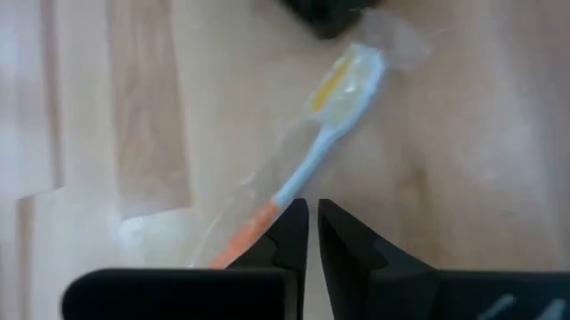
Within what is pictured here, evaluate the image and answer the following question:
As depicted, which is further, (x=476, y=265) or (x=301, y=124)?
(x=301, y=124)

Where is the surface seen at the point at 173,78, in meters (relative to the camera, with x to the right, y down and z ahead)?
(-0.056, -0.041, 0.145)

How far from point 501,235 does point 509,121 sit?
3.6 cm

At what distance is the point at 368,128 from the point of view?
0.107 m

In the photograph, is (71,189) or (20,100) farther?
(20,100)

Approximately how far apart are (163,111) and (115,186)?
0.049 m

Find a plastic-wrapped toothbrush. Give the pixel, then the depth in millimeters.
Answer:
(316,133), 115 millimeters

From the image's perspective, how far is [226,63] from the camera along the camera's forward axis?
5.27 inches

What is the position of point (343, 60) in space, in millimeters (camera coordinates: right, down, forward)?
(23, -39, 113)

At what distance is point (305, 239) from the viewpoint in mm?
73

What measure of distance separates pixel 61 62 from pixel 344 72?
18.0cm

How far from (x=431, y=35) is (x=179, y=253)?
0.138m

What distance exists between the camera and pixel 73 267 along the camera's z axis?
15.9 centimetres

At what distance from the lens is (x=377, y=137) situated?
106mm

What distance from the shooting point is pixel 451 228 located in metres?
0.094

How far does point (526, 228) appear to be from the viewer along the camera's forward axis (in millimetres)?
87

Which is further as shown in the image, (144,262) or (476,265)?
(144,262)

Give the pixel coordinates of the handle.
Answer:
(259, 225)

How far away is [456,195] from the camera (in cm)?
9.5
